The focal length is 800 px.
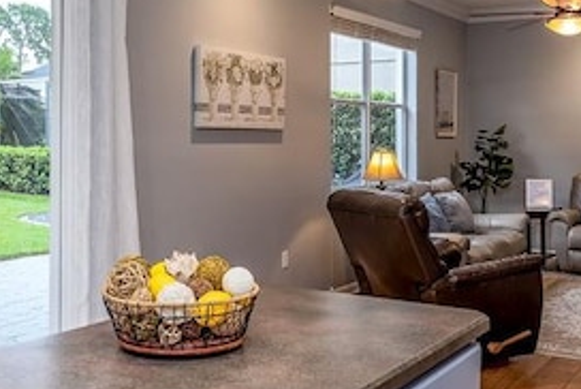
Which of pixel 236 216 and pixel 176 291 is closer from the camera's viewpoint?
pixel 176 291

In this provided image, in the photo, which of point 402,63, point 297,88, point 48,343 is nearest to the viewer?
point 48,343

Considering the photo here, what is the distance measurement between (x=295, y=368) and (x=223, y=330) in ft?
0.51

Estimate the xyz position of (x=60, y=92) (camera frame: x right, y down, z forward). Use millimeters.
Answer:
(-1107, -489, 3787)

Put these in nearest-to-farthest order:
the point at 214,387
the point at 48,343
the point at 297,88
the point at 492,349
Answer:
the point at 214,387, the point at 48,343, the point at 492,349, the point at 297,88

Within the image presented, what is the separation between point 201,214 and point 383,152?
198 cm

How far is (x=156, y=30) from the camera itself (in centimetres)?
434

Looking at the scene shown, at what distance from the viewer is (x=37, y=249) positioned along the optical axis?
384cm

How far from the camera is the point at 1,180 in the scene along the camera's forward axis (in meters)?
3.64

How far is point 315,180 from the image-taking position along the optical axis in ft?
19.3

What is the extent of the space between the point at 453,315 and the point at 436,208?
4791mm

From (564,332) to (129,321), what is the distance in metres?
4.44

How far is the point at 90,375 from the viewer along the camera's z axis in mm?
1386

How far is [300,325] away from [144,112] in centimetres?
278

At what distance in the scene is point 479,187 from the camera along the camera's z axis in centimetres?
864

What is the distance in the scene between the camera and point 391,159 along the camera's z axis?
6.20 metres

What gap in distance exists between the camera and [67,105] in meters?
3.78

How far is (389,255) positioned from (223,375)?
3151mm

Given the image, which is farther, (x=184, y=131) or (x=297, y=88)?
(x=297, y=88)

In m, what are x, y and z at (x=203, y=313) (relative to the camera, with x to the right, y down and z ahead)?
(-0.16, 0.21, 1.44)

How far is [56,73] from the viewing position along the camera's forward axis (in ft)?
12.5

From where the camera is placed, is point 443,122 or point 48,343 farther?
point 443,122

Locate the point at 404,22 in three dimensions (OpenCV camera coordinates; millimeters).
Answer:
(1050, -1589, 7336)
